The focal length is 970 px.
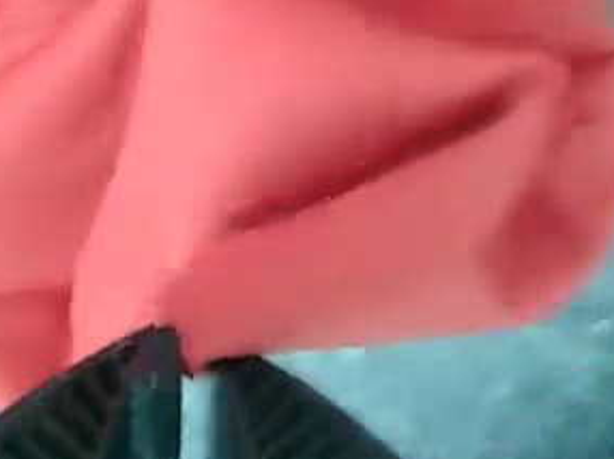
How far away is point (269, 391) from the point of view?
122mm

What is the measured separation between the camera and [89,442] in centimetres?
10.8

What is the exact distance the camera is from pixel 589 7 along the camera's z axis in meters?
0.156

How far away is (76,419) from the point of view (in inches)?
4.39
